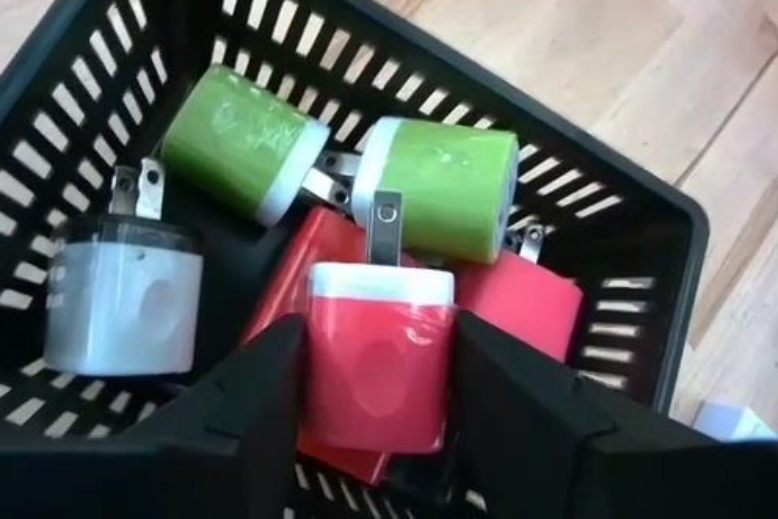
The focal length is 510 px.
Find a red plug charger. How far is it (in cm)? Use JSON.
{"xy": [375, 353], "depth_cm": 9.4}
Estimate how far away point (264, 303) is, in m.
0.121
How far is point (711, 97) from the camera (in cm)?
21.6
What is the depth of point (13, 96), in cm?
8.9
